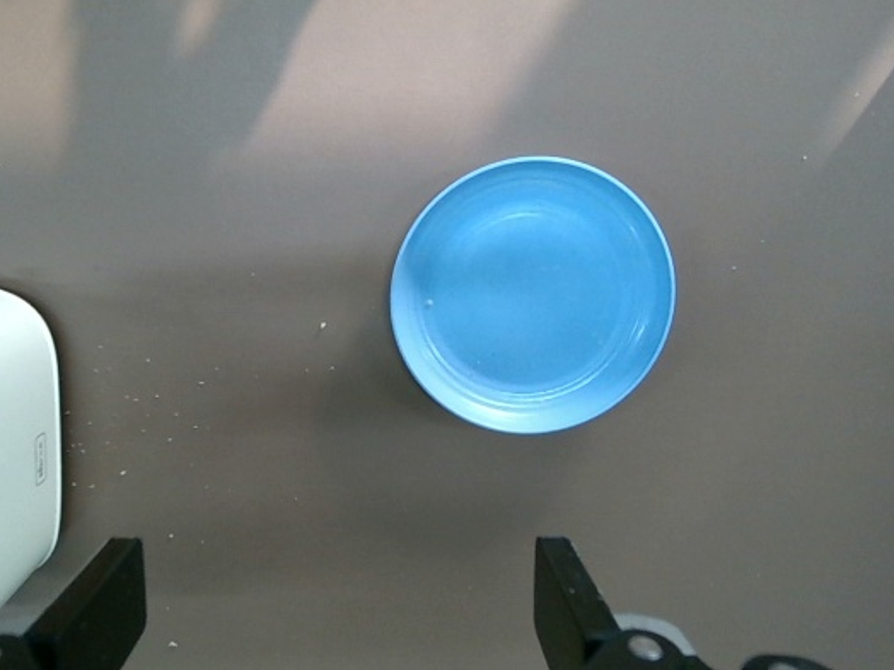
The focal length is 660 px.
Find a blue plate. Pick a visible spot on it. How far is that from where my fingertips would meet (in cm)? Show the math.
Where the fingertips would meet: pixel (342, 550), depth ≈ 16.4 cm
Blue plate: pixel (533, 285), depth ≈ 48.0 cm
Ahead = object depth − fingertip depth = 48.0 − 16.4 = 31.6 cm
Right of the fingertips ≈ 11.8 cm
Down from the fingertips ≈ -7.3 cm
Distance = √(ahead² + right² + down²) = √(31.6² + 11.8² + (-7.3)²) = 34.5 cm
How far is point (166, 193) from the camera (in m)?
0.470
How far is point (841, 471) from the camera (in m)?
0.519
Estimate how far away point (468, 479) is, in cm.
51.8
